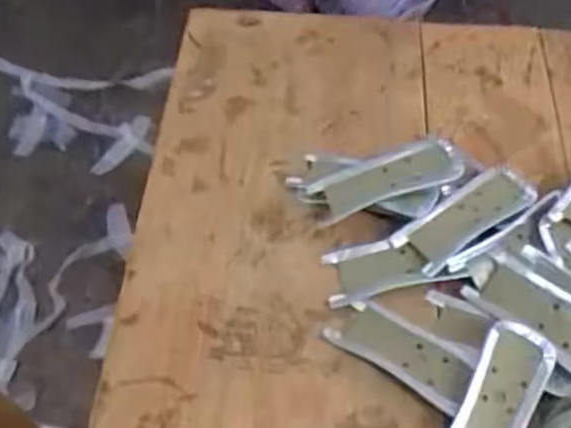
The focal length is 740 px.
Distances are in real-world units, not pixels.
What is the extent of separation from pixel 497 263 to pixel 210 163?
0.801ft

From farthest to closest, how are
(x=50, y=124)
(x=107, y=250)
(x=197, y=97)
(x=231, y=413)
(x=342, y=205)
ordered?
(x=50, y=124) → (x=107, y=250) → (x=197, y=97) → (x=342, y=205) → (x=231, y=413)

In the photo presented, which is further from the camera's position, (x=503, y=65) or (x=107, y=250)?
(x=107, y=250)

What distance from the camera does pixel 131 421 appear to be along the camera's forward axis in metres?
0.488

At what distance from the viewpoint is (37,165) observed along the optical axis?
1.542 meters

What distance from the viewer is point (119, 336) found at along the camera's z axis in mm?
524

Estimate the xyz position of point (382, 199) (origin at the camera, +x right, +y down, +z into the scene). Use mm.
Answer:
(75, -11, 566)

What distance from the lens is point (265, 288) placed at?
0.548 meters

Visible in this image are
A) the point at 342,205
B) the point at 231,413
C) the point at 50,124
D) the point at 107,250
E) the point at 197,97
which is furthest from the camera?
the point at 50,124

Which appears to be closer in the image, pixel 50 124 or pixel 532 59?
pixel 532 59

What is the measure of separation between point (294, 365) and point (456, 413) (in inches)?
4.51

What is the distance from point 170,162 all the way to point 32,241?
88.5 centimetres

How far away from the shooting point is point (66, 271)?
55.05 inches

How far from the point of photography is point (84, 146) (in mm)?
1559

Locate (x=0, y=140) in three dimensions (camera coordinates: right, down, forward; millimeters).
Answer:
(-594, -154, 1569)

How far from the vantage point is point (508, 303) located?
52.7cm

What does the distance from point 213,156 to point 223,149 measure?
1.2 cm

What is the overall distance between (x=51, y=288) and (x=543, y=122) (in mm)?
991

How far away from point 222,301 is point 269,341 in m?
0.048

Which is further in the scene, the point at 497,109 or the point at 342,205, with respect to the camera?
the point at 497,109

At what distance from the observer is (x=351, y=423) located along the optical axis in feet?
1.611

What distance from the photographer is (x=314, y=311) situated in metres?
0.538

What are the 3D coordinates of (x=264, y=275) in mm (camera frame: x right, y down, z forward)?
(-16, 46, 555)
